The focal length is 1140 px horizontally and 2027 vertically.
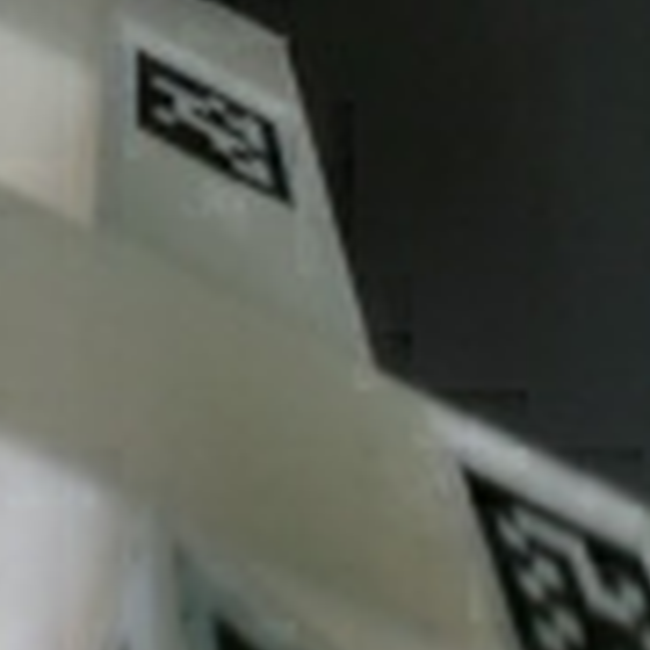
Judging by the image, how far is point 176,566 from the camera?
0.080 metres

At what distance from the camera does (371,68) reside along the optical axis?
0.610 ft

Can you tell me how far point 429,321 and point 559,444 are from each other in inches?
1.10

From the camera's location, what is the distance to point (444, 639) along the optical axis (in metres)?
0.094

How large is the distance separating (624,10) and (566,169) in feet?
0.055

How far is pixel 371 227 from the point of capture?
0.192 meters

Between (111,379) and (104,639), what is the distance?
0.045 ft

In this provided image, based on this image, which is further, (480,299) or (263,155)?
(480,299)

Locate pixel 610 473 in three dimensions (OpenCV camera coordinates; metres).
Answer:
(0.050, 0.015, 0.210)

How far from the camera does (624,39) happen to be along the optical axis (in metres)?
0.192

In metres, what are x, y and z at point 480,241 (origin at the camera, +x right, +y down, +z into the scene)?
(0.026, -0.008, 0.196)

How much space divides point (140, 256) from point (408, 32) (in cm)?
8.3

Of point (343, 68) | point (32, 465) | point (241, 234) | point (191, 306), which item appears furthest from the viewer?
point (343, 68)

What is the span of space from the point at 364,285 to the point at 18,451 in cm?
11.3

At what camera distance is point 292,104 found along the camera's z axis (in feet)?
0.545

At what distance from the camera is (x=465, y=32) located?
18.7cm

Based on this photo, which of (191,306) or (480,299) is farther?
(480,299)

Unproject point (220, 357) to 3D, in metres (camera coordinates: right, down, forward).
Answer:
(-0.010, 0.002, 0.106)

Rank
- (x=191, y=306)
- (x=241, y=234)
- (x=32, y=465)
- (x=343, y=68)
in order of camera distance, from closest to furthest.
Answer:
(x=32, y=465)
(x=191, y=306)
(x=241, y=234)
(x=343, y=68)

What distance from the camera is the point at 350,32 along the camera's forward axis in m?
0.184

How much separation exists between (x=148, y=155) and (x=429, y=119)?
0.221ft

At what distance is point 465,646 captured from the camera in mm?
95

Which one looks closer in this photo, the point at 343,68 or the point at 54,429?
the point at 54,429
